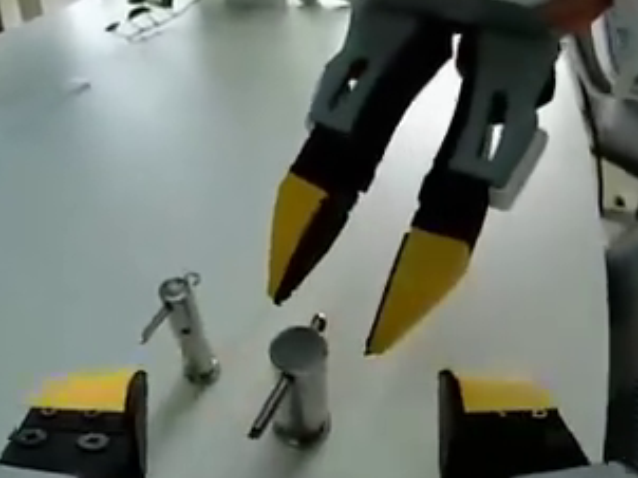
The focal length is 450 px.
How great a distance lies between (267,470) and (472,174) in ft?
0.478

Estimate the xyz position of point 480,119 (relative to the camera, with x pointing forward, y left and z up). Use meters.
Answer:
(0.148, -0.058, 0.041)

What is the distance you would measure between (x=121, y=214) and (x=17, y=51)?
2.088ft

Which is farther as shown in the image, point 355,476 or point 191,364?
point 191,364

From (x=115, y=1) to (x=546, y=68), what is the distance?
1109 millimetres

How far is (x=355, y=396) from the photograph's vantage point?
0.670ft

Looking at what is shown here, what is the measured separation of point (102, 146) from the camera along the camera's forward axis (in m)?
0.371

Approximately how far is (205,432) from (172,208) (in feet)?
0.567

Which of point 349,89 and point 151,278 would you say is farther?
point 151,278

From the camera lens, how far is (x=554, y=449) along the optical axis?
0.073m

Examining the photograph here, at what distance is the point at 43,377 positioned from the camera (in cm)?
19.8

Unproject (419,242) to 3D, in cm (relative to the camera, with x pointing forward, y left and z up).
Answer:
(14.9, -3.4, -0.2)

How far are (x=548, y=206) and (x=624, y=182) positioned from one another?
1594mm

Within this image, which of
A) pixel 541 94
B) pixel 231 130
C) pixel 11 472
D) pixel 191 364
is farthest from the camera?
pixel 231 130

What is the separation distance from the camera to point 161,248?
277mm

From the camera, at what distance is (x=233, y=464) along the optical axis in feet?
0.580

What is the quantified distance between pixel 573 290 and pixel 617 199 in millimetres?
1528

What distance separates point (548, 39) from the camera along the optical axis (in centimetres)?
13.9

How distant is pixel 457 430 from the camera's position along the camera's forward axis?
87 millimetres

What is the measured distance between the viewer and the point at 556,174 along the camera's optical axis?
1.116 feet

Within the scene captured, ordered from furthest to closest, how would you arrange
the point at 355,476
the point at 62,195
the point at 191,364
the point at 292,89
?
the point at 292,89
the point at 62,195
the point at 191,364
the point at 355,476

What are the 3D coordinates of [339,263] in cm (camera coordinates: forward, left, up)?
(27.0, -1.2, -1.5)

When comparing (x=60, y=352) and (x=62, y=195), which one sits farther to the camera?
(x=62, y=195)
